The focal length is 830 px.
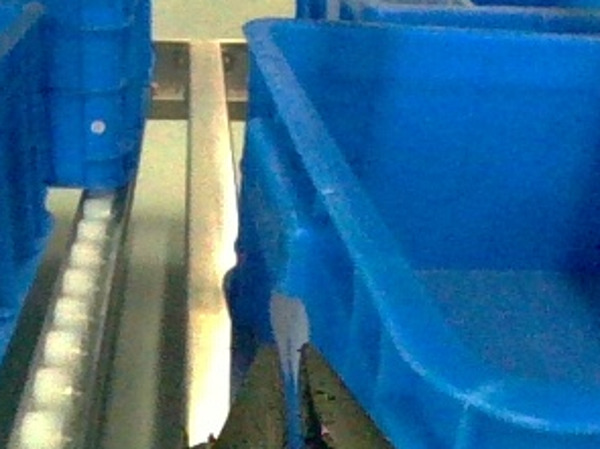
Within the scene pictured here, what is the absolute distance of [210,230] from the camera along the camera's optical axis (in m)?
0.576

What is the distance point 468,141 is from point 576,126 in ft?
0.224

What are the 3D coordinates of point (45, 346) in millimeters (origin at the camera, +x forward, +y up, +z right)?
(477, -72, -151)

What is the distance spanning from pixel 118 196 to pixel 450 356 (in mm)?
511

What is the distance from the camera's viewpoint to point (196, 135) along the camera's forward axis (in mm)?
742

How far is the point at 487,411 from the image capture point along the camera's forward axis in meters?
0.172

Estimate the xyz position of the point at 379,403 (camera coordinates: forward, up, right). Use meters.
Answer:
(0.216, -0.046, 0.020)

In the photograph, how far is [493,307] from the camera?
54.1 cm

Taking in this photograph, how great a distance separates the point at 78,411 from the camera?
43.5 cm

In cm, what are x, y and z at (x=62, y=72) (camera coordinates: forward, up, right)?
(59.7, 11.5, -17.8)

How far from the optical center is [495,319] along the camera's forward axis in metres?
0.529

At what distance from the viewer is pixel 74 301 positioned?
0.523m

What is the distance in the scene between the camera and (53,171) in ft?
2.079

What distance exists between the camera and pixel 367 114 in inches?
19.59

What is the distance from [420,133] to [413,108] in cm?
1.7
